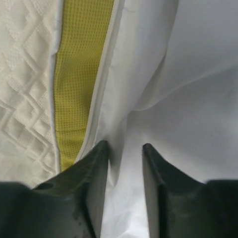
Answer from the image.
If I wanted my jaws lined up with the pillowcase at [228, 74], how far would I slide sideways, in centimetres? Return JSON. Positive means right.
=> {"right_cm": 6.0}
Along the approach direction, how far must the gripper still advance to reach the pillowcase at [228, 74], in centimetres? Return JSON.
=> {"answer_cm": 1.6}
